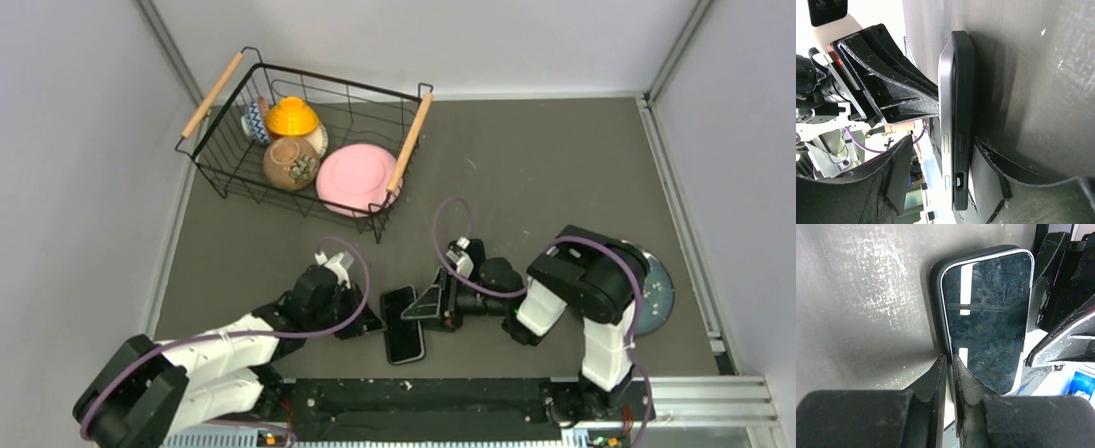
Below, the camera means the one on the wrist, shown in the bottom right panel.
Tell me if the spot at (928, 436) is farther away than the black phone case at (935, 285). No.
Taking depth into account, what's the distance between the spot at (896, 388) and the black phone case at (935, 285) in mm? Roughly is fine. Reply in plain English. About 79 millimeters, straight-line.
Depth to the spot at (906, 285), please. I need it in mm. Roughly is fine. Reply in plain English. Close to 111 millimeters.
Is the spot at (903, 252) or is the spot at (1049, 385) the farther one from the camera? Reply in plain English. The more distant is the spot at (1049, 385).
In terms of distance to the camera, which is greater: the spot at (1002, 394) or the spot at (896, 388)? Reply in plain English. The spot at (896, 388) is the farther one.
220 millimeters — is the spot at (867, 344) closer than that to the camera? Yes.
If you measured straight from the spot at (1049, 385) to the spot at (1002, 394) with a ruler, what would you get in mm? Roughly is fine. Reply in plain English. approx 541 millimeters
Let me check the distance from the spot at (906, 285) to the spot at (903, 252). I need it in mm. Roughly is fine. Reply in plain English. 18 millimeters
